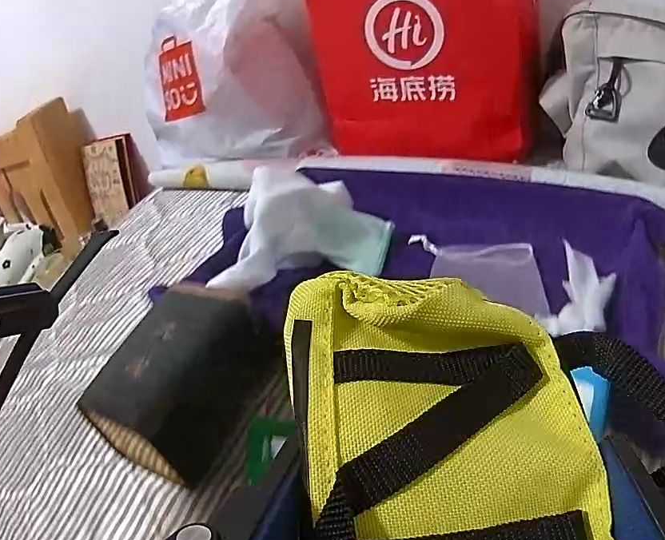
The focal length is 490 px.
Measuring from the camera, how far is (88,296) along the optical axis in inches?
20.04

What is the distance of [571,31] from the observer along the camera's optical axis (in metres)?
0.40

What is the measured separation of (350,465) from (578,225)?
0.33m

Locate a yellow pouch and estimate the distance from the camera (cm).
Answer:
(449, 474), 9.7 cm

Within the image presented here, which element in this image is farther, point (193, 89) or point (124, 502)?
point (193, 89)

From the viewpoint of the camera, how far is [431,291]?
124 mm

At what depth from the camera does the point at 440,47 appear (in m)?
0.45

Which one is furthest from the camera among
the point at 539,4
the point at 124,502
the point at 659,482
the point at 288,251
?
the point at 539,4

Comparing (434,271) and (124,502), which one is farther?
(434,271)

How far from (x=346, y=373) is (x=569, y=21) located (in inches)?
17.59

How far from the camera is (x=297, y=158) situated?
1.805ft

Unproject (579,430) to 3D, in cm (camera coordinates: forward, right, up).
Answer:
(10.0, 5.6, -3.8)

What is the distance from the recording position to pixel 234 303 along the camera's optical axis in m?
0.32

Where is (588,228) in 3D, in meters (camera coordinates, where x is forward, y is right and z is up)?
(0.355, 0.202, 0.037)

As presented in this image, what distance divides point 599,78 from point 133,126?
0.85 m

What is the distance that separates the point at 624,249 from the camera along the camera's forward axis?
32.2 cm

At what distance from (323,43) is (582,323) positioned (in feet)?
1.34

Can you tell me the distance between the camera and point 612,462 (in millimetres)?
86

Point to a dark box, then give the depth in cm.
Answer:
(177, 386), 27.4 cm
